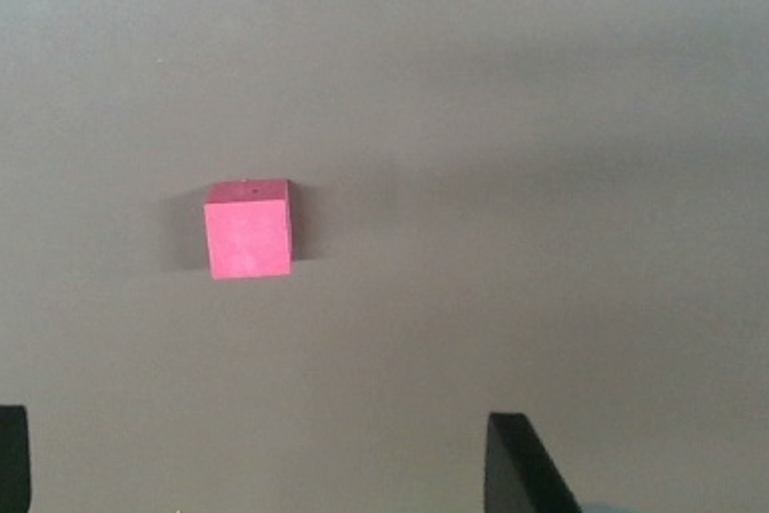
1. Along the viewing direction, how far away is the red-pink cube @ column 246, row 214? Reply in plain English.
Along the camera's viewing axis, the red-pink cube @ column 246, row 214 is 57.1 cm out.
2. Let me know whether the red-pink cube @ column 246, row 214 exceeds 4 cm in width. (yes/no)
yes
